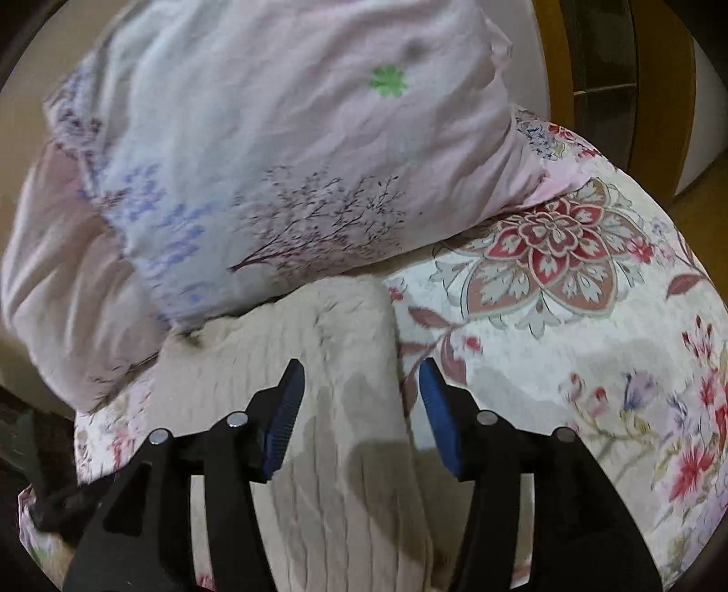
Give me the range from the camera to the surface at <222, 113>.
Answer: 0.140 m
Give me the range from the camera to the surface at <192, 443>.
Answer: 0.065 m
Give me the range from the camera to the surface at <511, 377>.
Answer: 0.149 m
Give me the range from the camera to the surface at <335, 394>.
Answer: 0.146 m
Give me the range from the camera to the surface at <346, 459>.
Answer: 0.121 m
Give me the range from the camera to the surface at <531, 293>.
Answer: 0.170 m
